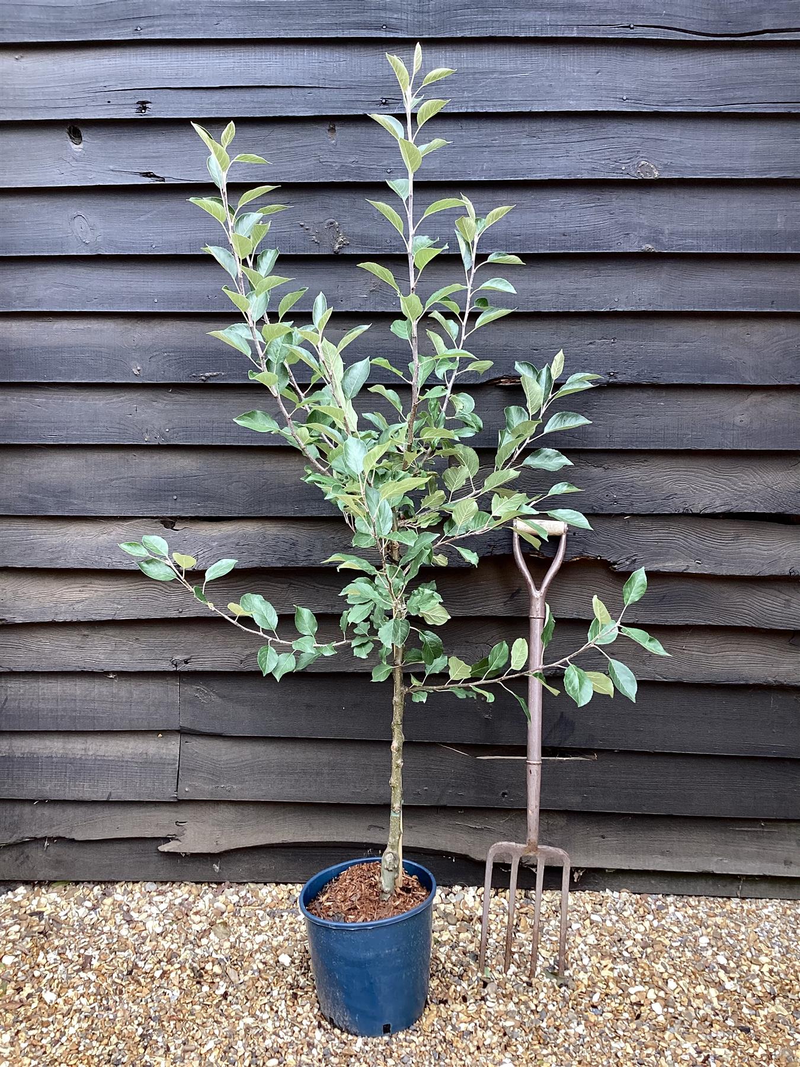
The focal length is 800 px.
Question: Is the blue plastic pot nearer than 400 cm to the camera or not? Return a boolean.
Answer: True

Question: Has the pot rim got more than 400 cm of space between it and the camera? Return a boolean.
Answer: False

Question: How far would I have to move to get from the fork d-handle at (536, 660) to the tree trunk at (396, 783) in a straight line, in cm? Leave out the unit.
Answer: 40

Question: What's the range from the camera to the garden fork at (533, 775), in cm? Leave out the unit.
Answer: 177

Question: What's the range from the camera to the tree trunk, in cm? Leave out the unit.
Answer: 167

Question: Between the garden fork at (533, 775) and the blue plastic pot at (370, 961), what's the distance, in cm? Leave out the unit.
Answer: 51

Question: Tell me if the spot at (774, 534) is nearer to the camera than 83 cm. Return a boolean.
Answer: False

